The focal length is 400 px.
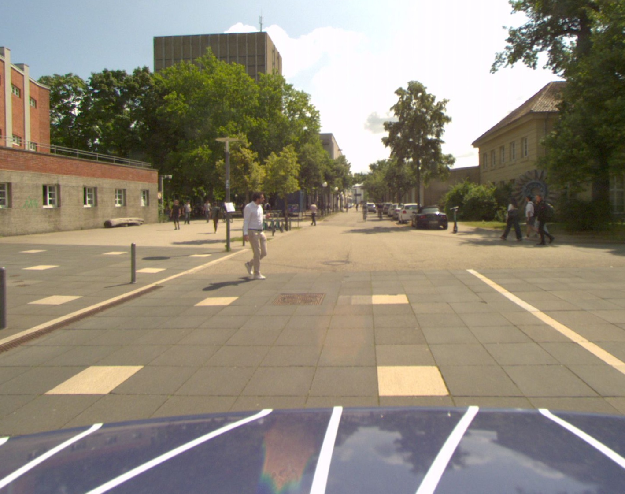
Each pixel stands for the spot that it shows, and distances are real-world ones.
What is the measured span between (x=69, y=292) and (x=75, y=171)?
17.7 metres

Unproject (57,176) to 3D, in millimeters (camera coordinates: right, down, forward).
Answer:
(-13339, -3815, 21837)

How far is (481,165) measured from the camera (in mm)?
41284

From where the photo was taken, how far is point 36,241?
18.0 m

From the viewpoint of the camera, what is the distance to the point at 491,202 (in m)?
28.2

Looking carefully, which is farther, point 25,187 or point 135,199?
point 135,199

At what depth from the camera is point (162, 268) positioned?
11.2m

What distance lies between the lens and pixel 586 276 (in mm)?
8302

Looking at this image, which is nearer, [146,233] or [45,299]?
[45,299]

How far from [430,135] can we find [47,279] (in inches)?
881

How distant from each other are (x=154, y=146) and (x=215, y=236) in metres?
29.3

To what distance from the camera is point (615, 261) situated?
10.2 metres

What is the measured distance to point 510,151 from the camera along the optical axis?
107ft

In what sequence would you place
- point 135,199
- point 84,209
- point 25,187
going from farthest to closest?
point 135,199, point 84,209, point 25,187

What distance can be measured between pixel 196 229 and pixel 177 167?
696 inches

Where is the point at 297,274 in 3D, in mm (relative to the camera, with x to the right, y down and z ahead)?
(-312, 630, 9799)

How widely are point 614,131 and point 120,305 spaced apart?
18183mm

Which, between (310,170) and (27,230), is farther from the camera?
(310,170)

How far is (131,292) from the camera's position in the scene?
27.4ft

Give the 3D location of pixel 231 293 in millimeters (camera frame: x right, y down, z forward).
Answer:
(-1516, 869, 8007)

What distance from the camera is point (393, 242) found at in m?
16.4

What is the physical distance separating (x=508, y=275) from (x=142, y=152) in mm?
45920

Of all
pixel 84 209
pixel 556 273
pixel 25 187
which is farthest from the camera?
pixel 84 209
